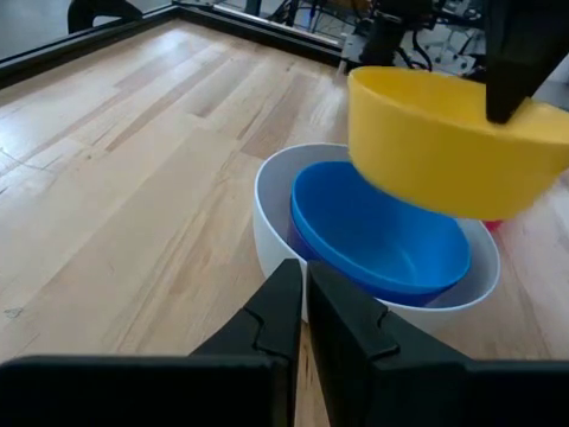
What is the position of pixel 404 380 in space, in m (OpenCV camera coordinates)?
(0.015, 0.021, 0.047)

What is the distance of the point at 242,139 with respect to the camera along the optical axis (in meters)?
0.405

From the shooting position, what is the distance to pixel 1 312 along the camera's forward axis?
0.196 metres

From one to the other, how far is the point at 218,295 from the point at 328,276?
163 millimetres

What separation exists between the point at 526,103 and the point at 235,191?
0.708 ft

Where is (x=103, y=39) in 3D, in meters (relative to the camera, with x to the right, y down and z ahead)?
(-0.253, -0.243, 0.526)

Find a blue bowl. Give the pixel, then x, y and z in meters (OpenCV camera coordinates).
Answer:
(375, 239), at (0.070, 0.020, 0.300)

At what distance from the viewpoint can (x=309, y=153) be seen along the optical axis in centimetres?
29.6

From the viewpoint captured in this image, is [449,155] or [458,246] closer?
[449,155]

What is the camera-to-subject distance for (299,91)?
55.2 centimetres

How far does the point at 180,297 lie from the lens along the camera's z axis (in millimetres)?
233

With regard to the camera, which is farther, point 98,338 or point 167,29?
point 167,29

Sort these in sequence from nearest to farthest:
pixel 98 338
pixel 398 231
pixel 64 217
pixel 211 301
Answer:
pixel 98 338
pixel 211 301
pixel 64 217
pixel 398 231

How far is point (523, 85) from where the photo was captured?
22.5cm

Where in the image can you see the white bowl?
(274, 225)

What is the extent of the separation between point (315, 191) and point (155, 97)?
0.836 feet

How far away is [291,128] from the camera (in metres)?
0.451

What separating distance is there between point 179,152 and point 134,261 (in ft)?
0.462

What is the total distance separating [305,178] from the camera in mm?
264
